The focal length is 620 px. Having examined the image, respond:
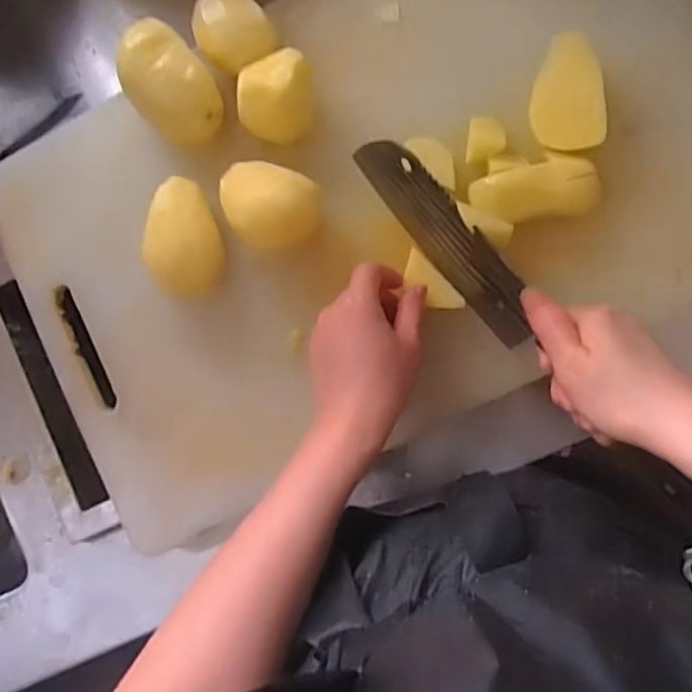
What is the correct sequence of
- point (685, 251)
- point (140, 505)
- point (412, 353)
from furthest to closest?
point (140, 505) → point (685, 251) → point (412, 353)

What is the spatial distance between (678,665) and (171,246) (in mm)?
369

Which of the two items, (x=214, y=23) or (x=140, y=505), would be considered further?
(x=140, y=505)

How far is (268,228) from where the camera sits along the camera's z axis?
1.351 feet

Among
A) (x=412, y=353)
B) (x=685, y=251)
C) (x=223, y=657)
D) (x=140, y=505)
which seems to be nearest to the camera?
(x=223, y=657)

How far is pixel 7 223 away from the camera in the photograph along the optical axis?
19.68 inches

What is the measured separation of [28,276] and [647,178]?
47.2cm

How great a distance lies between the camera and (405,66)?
17.78 inches

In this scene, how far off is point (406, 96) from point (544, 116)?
10.0 centimetres

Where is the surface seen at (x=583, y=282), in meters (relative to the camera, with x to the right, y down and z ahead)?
(0.162, -0.044, 0.422)

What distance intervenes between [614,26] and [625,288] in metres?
0.182

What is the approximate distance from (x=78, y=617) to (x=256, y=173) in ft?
1.295

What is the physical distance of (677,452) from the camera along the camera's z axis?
0.306m

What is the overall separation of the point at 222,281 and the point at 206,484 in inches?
5.98

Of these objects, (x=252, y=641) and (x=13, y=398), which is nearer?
(x=252, y=641)

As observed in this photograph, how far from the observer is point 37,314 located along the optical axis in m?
0.491

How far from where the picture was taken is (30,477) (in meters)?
0.528

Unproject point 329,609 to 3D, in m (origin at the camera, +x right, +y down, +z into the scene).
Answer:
(-0.009, 0.139, 0.326)

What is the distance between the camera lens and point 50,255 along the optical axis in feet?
1.636

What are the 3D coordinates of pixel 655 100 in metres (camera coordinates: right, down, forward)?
(0.212, -0.168, 0.423)

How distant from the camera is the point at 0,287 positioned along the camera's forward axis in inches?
20.88

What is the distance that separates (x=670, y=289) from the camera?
42.2 cm

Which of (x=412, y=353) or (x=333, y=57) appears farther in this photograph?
(x=333, y=57)
